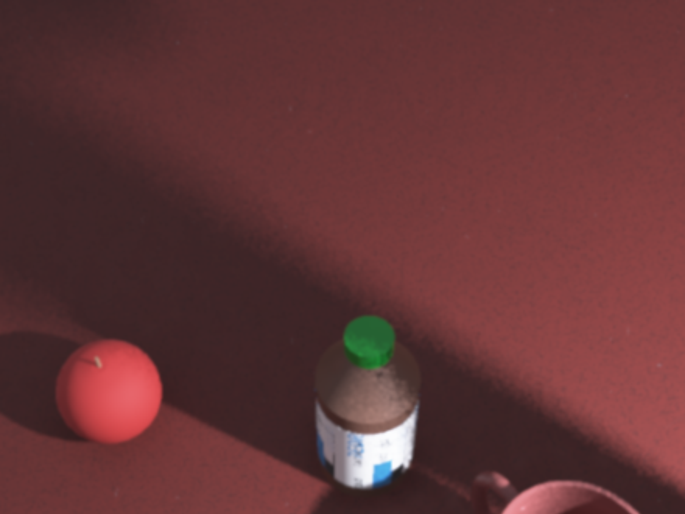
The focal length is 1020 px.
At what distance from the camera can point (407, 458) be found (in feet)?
2.311

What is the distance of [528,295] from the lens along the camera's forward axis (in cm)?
82.8

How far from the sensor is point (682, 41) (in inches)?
39.60

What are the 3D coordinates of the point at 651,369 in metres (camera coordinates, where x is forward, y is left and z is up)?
(0.785, -0.229, -0.085)

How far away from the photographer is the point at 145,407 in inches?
28.00

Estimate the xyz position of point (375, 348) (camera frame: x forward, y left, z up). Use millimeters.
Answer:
(612, -20, -54)

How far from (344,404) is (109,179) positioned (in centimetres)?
38.0

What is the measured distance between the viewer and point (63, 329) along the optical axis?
80.8 centimetres

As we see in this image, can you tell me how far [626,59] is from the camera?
3.253 ft

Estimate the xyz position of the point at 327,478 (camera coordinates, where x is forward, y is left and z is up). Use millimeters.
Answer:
(726, 10, -159)

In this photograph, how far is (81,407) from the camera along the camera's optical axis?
2.284 ft

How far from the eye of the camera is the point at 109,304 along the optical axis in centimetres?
82.3

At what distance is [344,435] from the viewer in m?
0.653
